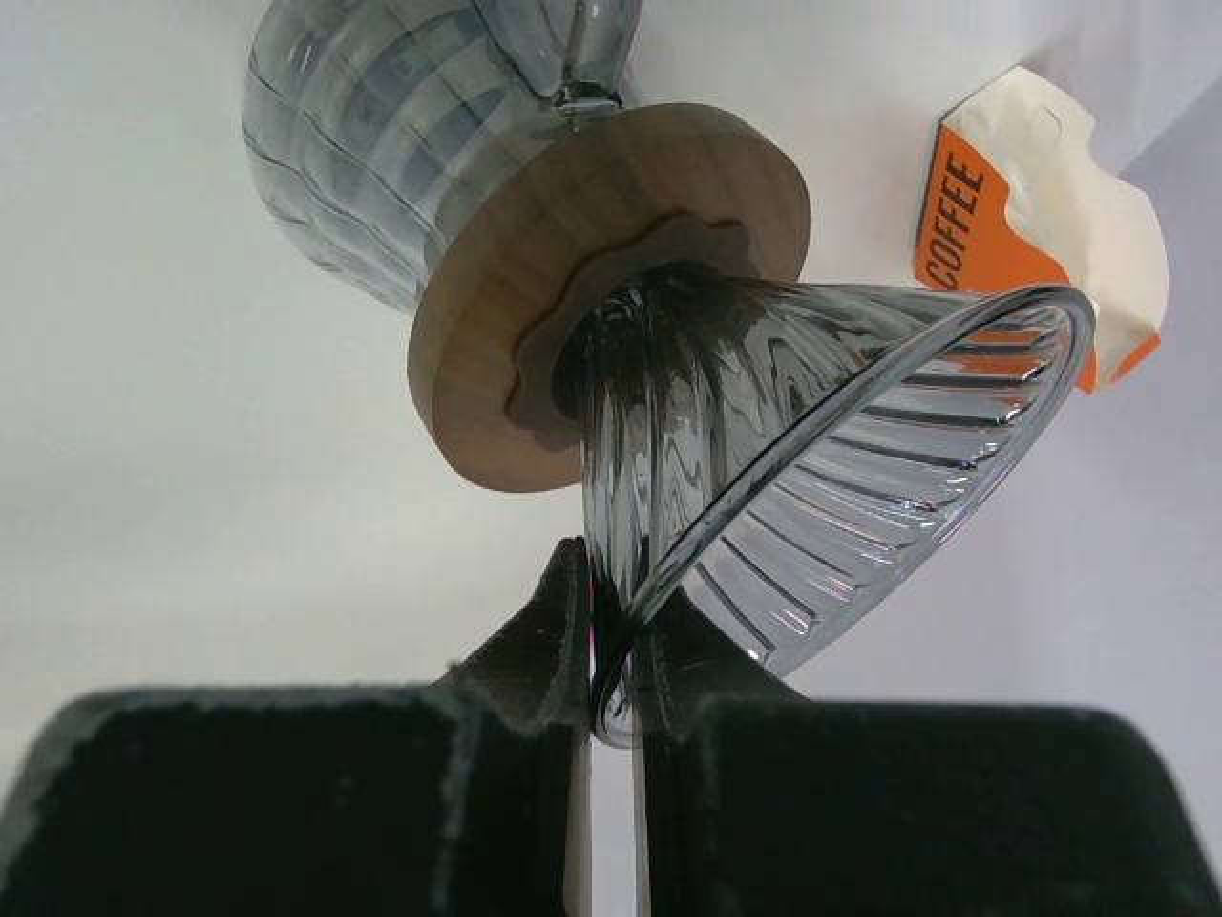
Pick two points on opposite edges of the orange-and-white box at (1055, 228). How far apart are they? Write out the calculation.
Actual size: about 15.1 cm
Endpoints: (936, 150), (1165, 300)
Size in pixels = sqrt((1165 - 936)^2 + (300 - 150)^2) = 274 px
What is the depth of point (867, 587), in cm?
17.3
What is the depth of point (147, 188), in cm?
19.2
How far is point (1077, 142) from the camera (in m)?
0.378
